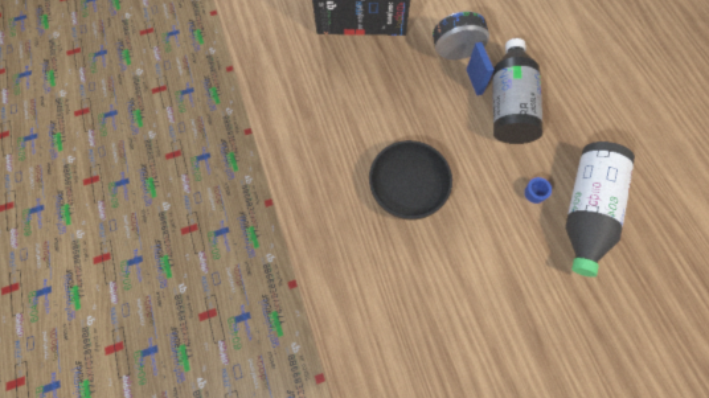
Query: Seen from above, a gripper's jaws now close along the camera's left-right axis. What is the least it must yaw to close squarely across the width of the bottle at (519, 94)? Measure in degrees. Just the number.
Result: 9
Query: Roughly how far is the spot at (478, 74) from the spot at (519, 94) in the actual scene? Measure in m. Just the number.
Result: 0.078
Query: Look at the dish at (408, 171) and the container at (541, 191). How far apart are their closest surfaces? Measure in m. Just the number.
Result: 0.107
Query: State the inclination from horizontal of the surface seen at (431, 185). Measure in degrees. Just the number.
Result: 0
